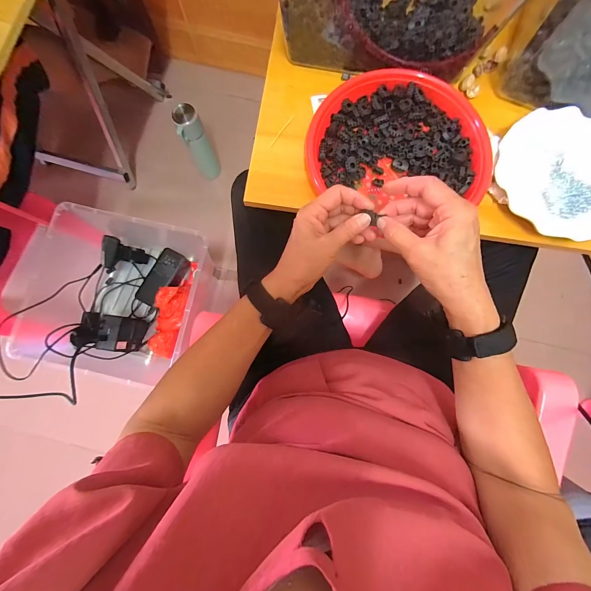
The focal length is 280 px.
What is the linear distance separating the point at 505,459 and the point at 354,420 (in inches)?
5.81

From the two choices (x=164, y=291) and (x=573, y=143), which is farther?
(x=164, y=291)

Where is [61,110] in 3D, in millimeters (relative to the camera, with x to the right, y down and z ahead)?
(-779, -616, 932)

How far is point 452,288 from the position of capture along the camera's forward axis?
0.251 m

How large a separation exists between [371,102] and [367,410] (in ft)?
1.332

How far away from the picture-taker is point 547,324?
926 millimetres

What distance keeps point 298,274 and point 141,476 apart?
0.223m

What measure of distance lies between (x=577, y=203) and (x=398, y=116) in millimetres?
274

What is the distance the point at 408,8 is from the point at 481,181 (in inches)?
12.14

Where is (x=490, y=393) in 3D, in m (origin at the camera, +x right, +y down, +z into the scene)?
(0.188, 0.095, 0.269)

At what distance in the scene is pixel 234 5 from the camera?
795mm

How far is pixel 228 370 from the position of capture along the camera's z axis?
30.9 centimetres

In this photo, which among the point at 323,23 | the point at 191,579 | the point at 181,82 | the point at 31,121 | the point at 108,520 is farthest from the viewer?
the point at 181,82

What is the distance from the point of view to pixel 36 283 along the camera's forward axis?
20.54 inches

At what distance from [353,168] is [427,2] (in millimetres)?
306

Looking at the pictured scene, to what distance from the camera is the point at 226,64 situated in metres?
0.989

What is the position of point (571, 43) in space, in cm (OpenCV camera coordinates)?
(38.5, -35.3, 39.1)

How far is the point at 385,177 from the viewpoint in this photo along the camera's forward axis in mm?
387

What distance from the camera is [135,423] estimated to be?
0.289m

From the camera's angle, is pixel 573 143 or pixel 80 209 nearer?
pixel 573 143

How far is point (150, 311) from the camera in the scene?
63.1 cm

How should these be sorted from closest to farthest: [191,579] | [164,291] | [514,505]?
[191,579]
[514,505]
[164,291]

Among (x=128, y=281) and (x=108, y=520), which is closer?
(x=108, y=520)
